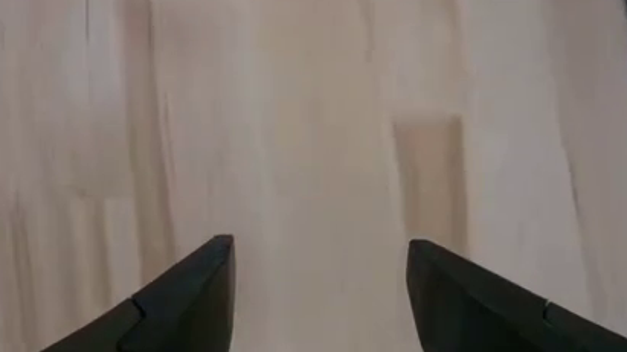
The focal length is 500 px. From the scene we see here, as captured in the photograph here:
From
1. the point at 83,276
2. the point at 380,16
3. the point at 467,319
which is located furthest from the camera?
the point at 380,16

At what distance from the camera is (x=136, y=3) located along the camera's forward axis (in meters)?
0.157

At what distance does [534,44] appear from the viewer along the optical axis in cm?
21.8

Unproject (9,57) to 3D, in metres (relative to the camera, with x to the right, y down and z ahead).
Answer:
(-0.091, -0.036, 0.141)

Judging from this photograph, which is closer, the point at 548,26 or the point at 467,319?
the point at 467,319

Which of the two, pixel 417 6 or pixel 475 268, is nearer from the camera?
pixel 475 268

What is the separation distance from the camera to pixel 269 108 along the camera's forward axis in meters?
0.170

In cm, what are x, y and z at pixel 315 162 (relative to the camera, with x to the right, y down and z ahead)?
(0.0, -0.5, 17.3)

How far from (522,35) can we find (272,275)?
0.484 feet

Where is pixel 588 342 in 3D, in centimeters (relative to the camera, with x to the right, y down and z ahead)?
(3.5, 2.1, 6.5)

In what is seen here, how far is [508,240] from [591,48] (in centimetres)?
10.0

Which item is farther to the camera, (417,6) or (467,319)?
(417,6)

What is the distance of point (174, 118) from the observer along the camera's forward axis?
6.18 inches

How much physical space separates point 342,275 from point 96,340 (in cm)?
11.7

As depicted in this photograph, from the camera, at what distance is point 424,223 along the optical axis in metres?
0.187

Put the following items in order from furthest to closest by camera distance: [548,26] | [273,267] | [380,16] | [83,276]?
[548,26]
[380,16]
[273,267]
[83,276]

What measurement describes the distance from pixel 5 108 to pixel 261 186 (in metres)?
0.081

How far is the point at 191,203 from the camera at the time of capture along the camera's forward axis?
15.6 centimetres

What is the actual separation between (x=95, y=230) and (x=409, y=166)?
112 mm

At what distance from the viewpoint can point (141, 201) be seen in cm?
15.0

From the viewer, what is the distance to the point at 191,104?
0.524 feet

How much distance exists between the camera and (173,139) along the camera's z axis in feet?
0.512

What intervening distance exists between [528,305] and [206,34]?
131mm
